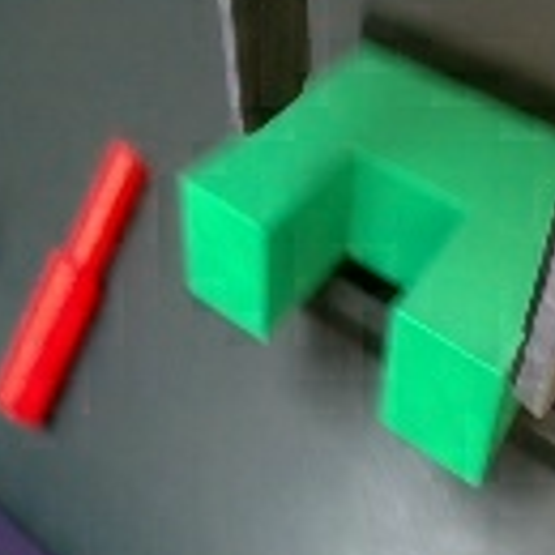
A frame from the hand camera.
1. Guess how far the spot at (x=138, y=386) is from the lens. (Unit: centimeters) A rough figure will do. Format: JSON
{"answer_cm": 30}
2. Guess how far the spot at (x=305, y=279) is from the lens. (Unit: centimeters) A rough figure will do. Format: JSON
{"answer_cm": 21}
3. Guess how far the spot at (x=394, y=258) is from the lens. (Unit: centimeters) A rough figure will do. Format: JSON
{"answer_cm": 22}
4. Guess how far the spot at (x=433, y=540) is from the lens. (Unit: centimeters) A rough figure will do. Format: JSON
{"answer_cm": 24}
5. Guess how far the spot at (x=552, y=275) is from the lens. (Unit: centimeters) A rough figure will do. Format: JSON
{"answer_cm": 11}
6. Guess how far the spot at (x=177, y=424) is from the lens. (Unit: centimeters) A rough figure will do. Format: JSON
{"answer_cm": 29}
